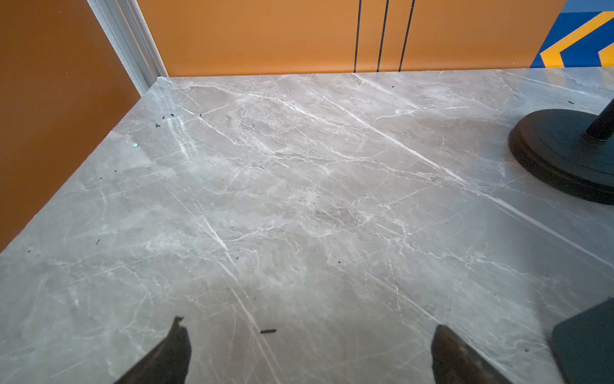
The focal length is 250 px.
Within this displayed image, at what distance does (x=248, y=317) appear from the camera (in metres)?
0.160

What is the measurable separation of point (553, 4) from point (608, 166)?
26.7 centimetres

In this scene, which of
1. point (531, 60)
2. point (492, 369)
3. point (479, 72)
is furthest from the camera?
point (531, 60)

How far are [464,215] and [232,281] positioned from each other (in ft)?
0.620

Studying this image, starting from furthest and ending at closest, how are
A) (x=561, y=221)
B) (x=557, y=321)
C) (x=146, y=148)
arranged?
(x=146, y=148) > (x=561, y=221) > (x=557, y=321)

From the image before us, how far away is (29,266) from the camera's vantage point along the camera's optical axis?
196 mm

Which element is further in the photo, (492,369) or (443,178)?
(443,178)

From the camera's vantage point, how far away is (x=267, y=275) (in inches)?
7.02

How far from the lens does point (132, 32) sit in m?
0.381

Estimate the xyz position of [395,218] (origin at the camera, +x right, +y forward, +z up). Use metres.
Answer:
(0.073, 0.203, -0.020)

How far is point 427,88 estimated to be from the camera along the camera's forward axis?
0.334 metres

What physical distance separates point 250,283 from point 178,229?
0.267 ft

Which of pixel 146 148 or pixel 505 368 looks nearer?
pixel 505 368

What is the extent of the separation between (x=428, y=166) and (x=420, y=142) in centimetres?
3.5

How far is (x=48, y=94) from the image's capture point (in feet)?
0.934

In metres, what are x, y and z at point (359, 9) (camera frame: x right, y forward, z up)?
(0.074, 0.356, 0.241)

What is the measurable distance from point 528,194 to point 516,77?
221mm

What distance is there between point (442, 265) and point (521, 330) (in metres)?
0.052

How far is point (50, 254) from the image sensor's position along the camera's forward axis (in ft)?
0.662

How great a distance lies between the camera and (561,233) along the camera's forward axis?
0.604ft

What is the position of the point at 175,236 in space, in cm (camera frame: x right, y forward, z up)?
(-10.7, 20.5, -3.4)

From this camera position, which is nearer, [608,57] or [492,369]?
[492,369]

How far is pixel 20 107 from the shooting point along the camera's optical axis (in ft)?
0.847
